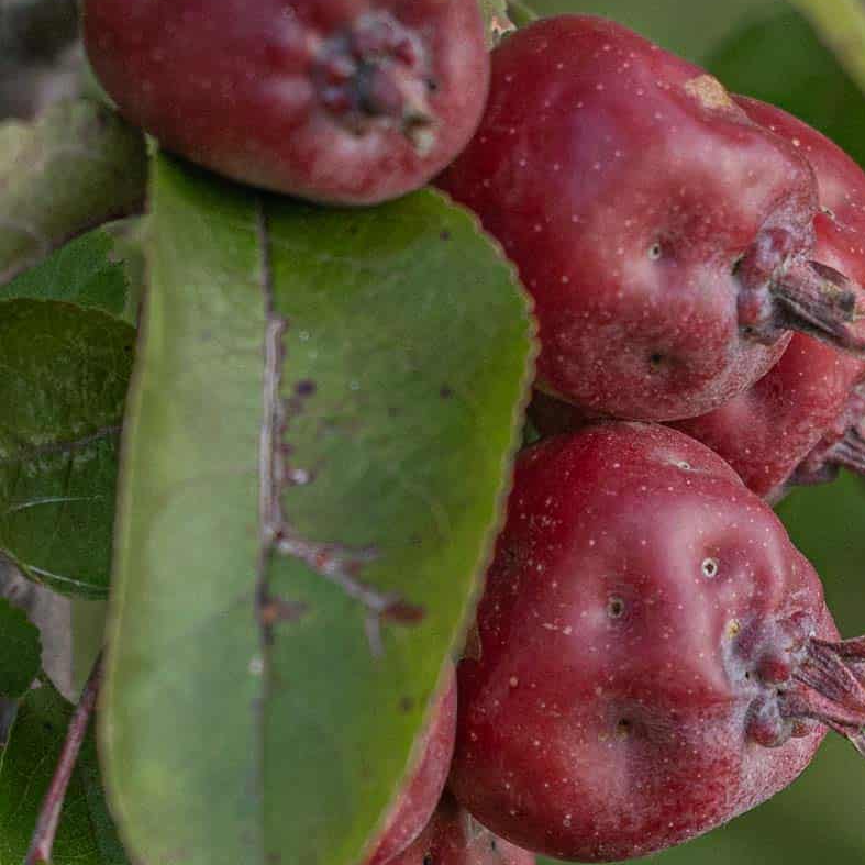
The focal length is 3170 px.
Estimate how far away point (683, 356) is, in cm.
22.5
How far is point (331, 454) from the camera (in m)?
0.204
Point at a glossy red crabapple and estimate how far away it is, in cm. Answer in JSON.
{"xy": [649, 652], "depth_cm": 22.6}
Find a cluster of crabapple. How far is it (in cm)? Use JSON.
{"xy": [630, 368], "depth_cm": 22.5}
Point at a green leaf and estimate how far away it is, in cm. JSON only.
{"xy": [292, 535], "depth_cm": 20.2}
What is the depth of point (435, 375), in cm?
20.6
